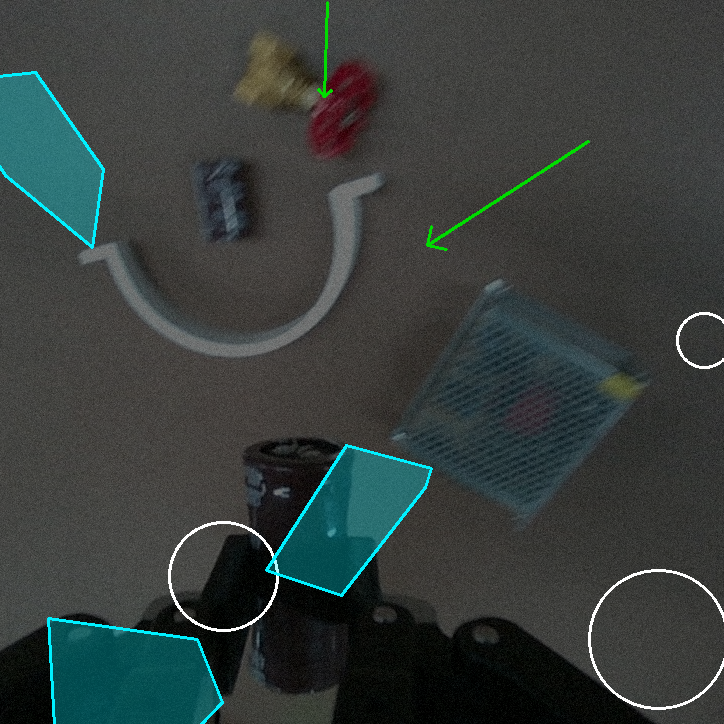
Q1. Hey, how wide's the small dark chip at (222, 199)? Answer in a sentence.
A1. For the small dark chip at (222, 199), the width is 3.0 centimetres.

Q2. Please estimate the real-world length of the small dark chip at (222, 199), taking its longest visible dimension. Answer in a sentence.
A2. At its longest, the small dark chip at (222, 199) measures roughly 4.8 centimetres.

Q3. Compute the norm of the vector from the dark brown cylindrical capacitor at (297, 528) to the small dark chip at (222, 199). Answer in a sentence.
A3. Between the dark brown cylindrical capacitor at (297, 528) and the small dark chip at (222, 199), the distance is 25.3 centimetres.

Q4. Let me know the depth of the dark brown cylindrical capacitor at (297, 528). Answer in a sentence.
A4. The distance from the camera to the dark brown cylindrical capacitor at (297, 528) comes out to 14.4 centimetres.

